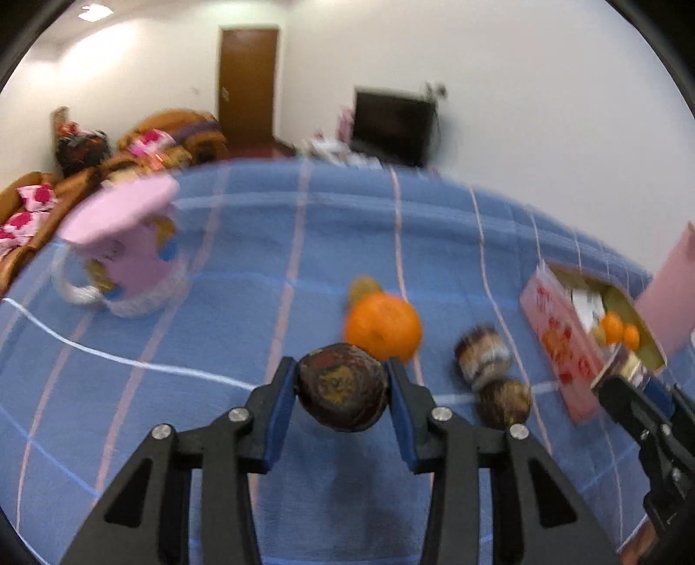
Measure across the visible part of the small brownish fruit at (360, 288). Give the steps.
Real size ~ 2.3 cm
Endpoints: (347, 296), (376, 281)
Size in pixels = sqrt((376 - 347)**2 + (296 - 281)**2) = 33 px
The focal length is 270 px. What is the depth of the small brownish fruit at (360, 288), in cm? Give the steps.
Depth = focal length * real size / size in pixels = 270 * 2.3 / 33 = 18.8 cm
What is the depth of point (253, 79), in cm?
277.3
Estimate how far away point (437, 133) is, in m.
1.280
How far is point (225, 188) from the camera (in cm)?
23.7
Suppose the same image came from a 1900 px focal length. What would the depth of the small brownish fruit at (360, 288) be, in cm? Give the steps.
Depth = focal length * real size / size in pixels = 1900 * 2.3 / 33 = 132.4 cm
